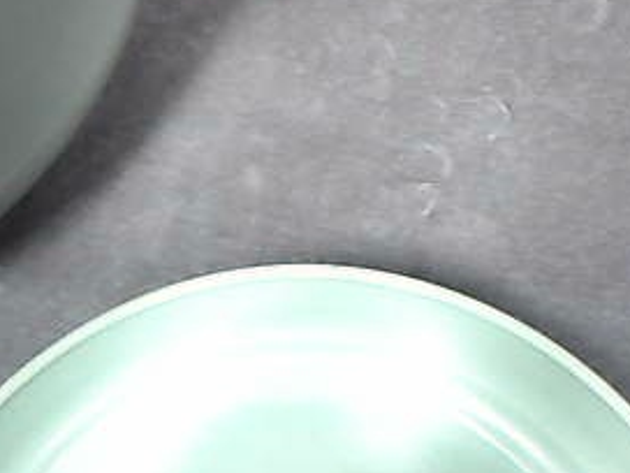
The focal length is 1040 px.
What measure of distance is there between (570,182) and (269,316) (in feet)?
0.294

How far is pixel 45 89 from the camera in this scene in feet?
0.857

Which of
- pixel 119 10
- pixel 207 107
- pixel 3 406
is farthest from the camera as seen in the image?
pixel 207 107

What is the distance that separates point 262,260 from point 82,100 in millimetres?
64

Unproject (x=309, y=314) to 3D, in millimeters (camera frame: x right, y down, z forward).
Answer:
(-1, 19, 260)

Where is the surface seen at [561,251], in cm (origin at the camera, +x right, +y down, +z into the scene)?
(6.4, 0.4, 27.7)

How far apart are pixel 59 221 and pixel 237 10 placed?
3.30 inches

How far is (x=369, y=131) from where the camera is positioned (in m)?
0.299

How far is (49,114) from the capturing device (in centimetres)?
26.7

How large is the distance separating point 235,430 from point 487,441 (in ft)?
0.206

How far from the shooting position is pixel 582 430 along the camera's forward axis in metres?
0.241

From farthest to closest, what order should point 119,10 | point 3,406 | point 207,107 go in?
point 207,107 → point 119,10 → point 3,406

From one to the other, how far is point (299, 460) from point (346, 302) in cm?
4.1

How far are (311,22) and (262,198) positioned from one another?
2.29 inches

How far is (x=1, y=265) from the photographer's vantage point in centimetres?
29.8

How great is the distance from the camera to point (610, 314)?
269mm

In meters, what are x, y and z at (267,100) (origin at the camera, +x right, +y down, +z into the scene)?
(-0.014, -0.039, 0.307)

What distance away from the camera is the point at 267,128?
0.303 m

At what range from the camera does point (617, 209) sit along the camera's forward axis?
11.00 inches

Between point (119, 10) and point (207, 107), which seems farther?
point (207, 107)

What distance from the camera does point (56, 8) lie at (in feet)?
0.824

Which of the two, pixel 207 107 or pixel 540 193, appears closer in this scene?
pixel 540 193

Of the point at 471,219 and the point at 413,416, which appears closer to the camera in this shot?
the point at 413,416
